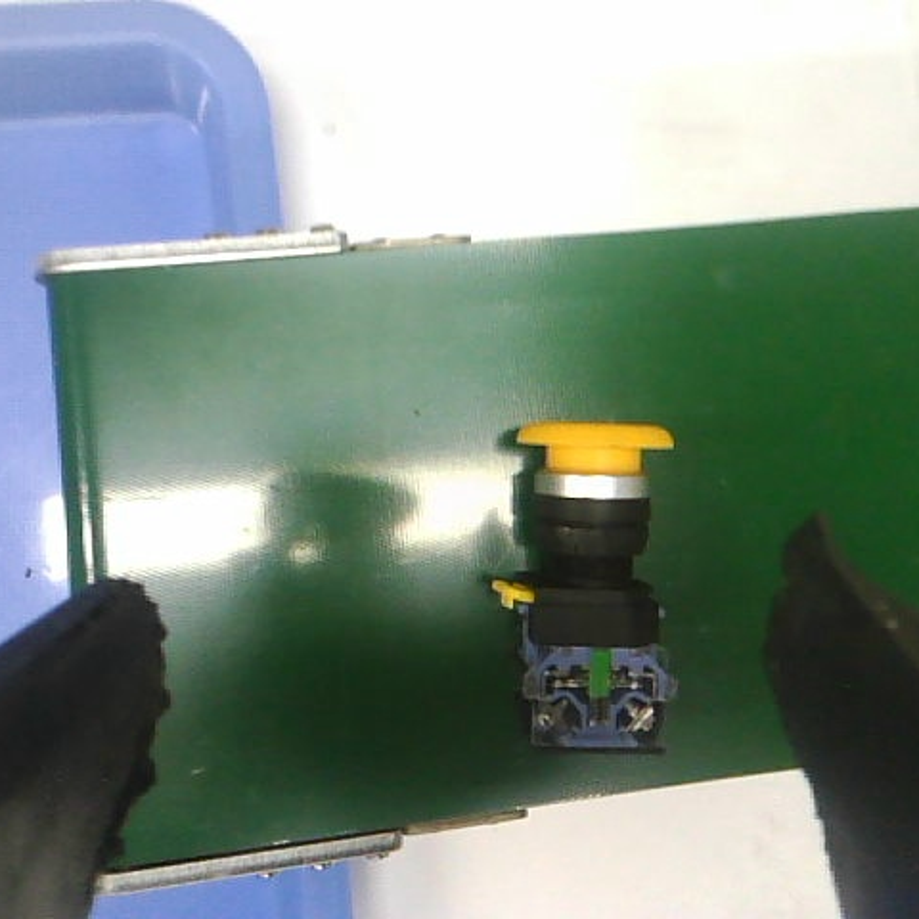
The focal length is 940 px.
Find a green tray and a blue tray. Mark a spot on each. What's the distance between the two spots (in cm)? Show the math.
Green tray: pixel (290, 454), depth ≈ 23.4 cm
Blue tray: pixel (22, 133), depth ≈ 29.0 cm
Gap across the image ≈ 13.3 cm
Depth gap = 29.0 - 23.4 = 5.6 cm
Distance = sqrt(gap across the image^2 + depth gap^2) = sqrt(13.3^2 + 5.6^2) = 14.4 cm
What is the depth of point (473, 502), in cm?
23.8
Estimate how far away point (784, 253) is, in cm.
25.0
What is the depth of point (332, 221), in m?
0.30
